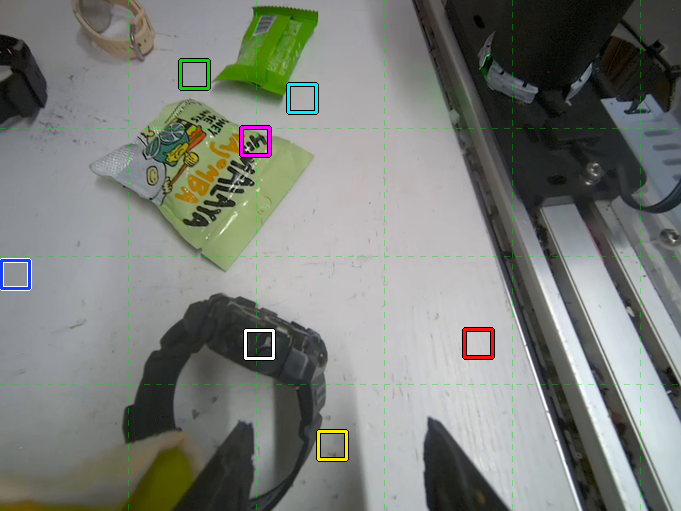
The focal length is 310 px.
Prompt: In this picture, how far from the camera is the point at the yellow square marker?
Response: Approx. 140 mm.

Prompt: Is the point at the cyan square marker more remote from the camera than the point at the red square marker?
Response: Yes.

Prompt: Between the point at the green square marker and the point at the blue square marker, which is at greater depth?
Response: The point at the green square marker.

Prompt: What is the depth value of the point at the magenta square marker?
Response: Approx. 200 mm.

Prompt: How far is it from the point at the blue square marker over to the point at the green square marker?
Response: Approx. 174 mm.

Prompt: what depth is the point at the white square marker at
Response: Approx. 110 mm.

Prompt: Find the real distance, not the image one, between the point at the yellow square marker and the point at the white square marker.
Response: Approx. 65 mm.

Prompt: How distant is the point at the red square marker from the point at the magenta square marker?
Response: Approx. 171 mm.

